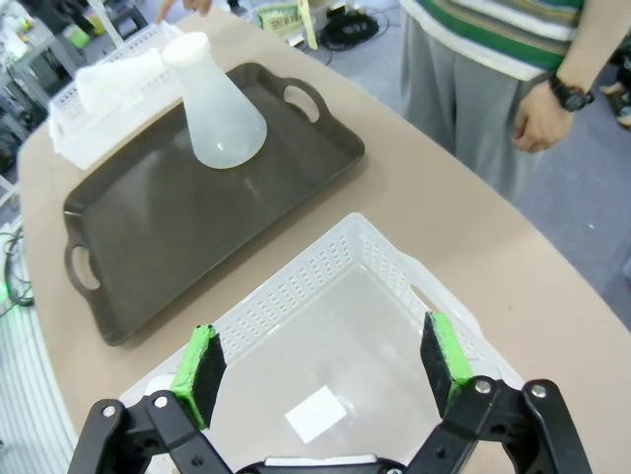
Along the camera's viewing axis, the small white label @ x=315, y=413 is 32.1cm out.
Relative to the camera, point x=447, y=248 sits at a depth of 37.1cm.
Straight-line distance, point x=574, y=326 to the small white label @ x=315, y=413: 28.8cm.
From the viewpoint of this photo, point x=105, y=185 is 48.6cm away.
